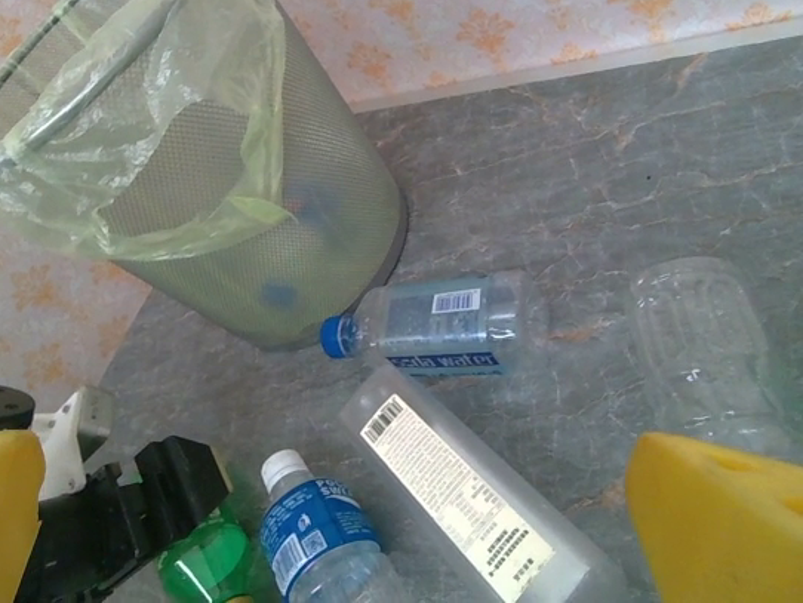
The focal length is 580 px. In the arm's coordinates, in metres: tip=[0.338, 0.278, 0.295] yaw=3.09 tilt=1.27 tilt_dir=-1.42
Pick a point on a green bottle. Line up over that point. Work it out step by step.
Green bottle: pixel (205, 566)
Where the gripper would land: below the picture
Offset right in the picture ~ -0.255 m
Offset up in the picture ~ 0.068 m
Picture right, in the arm's axes = (cos(yaw), sin(yaw)) = (cos(3.09), sin(3.09)) = (-0.999, 0.052)
Picture up, in the arm's axes = (-sin(yaw), cos(yaw)) = (-0.052, -0.999)
Move = offset right * picture right + offset up * picture up = -0.255 * (-0.999, 0.052) + 0.068 * (-0.052, -0.999) = (0.251, -0.081) m
New position = tip + move = (0.338, 0.278) + (0.251, -0.081) = (0.589, 0.197) m
Distance to move = sqrt(0.251**2 + (-0.081)**2) = 0.264 m
Lined up to begin with (within 0.02 m)? 0.264 >= 0.02, so no
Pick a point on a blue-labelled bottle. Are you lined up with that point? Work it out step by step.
Blue-labelled bottle: pixel (471, 325)
Where the gripper would land: below the picture
Offset right in the picture ~ -0.042 m
Offset up in the picture ~ 0.169 m
Picture right, in the arm's axes = (cos(yaw), sin(yaw)) = (cos(3.09), sin(3.09)) = (-0.999, 0.052)
Picture up, in the arm's axes = (-sin(yaw), cos(yaw)) = (-0.052, -0.999)
Move = offset right * picture right + offset up * picture up = -0.042 * (-0.999, 0.052) + 0.169 * (-0.052, -0.999) = (0.033, -0.171) m
New position = tip + move = (0.338, 0.278) + (0.033, -0.171) = (0.371, 0.107) m
Distance to move = sqrt(0.033**2 + (-0.171)**2) = 0.174 m
Lined up (within 0.02 m)? 0.174 >= 0.02, so no
